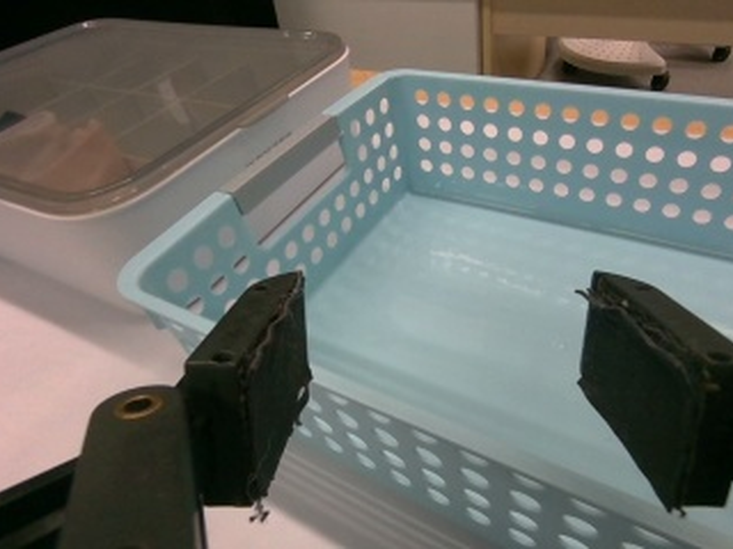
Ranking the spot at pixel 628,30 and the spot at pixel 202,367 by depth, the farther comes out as the spot at pixel 628,30.
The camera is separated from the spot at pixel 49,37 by 476 mm.
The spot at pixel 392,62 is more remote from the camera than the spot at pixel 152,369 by 1326 mm.
